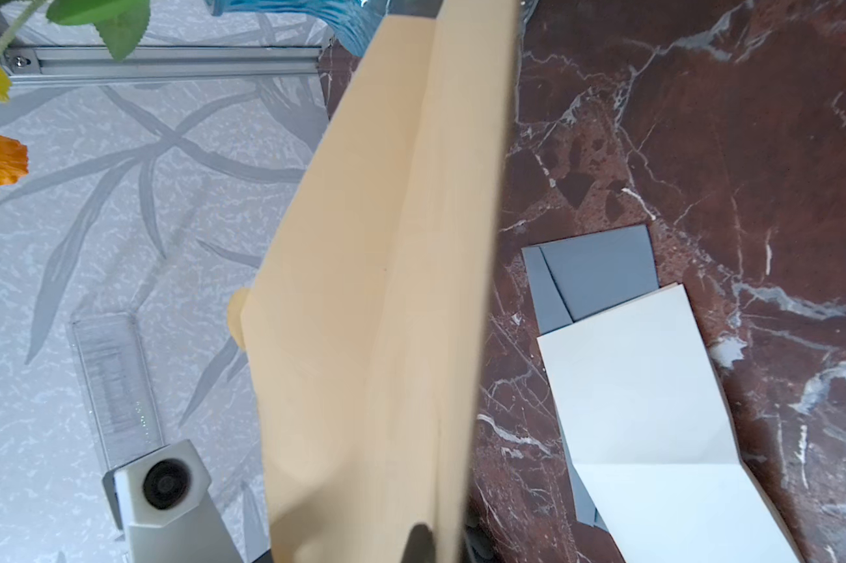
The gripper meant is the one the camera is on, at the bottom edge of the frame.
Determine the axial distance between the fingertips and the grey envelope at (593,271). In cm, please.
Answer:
roughly 21.7cm
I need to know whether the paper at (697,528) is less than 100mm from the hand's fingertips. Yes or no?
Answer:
no
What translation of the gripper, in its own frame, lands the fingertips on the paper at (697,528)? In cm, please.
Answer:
right 16.3cm; down 15.8cm; forward 12.2cm
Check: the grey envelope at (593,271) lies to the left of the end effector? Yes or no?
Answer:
no
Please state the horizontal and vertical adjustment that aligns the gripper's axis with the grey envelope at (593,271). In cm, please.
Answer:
right 10.8cm; down 3.6cm
